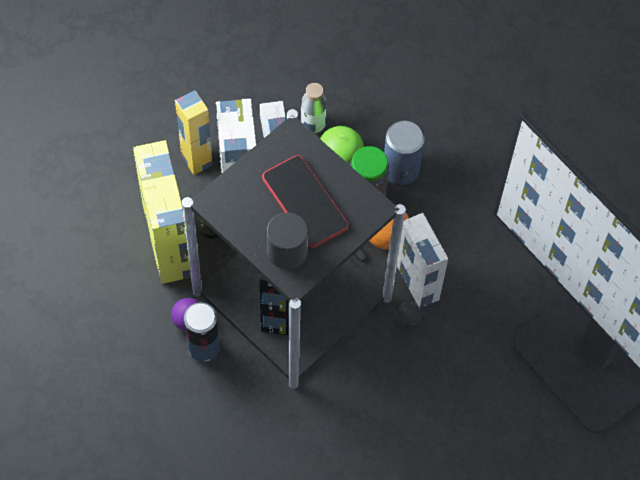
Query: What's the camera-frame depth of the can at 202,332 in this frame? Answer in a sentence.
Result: From the lens, the can at 202,332 is about 2.55 m away.
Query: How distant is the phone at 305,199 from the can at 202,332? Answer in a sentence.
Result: The Euclidean distance from the can at 202,332 to the phone at 305,199 measures 0.30 m.
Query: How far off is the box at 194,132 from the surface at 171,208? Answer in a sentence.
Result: Measured point to point, the surface at 171,208 and the box at 194,132 are 0.19 m apart.
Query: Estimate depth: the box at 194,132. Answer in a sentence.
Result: In this image, the depth of the box at 194,132 is roughly 2.70 m.
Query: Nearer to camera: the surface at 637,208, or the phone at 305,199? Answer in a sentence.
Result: Comparing the surface at 637,208 and the phone at 305,199, the smaller distance from the camera belongs to the phone at 305,199.
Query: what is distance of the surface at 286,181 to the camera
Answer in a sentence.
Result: The image puts the surface at 286,181 at a depth of 2.43 m.
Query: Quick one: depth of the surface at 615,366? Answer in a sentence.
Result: The distance from the camera to the surface at 615,366 is 2.67 m.
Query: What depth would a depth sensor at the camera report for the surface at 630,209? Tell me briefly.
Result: The surface at 630,209 is at a depth of 2.81 m.
